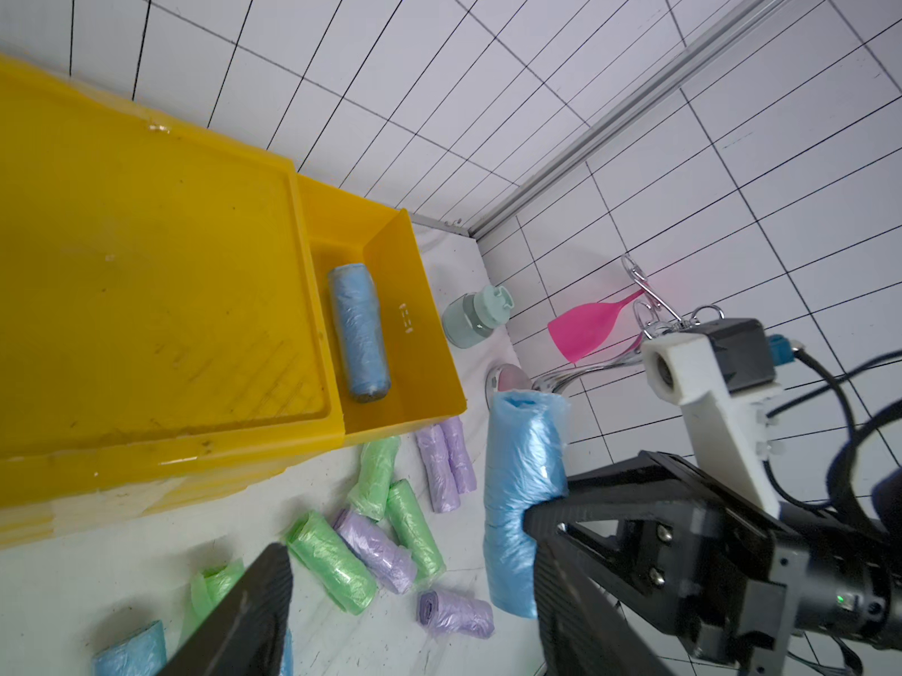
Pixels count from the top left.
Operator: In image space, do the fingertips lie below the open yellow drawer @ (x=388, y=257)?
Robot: Yes.
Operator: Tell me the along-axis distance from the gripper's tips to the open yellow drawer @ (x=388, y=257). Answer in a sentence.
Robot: Ignoring sideways offset, the open yellow drawer is ahead of the fingertips along the tool axis by 29.5 centimetres.
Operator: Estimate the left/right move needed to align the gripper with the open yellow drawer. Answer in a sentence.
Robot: To be in line with the open yellow drawer, the fingertips should slide 1.3 centimetres to the left.
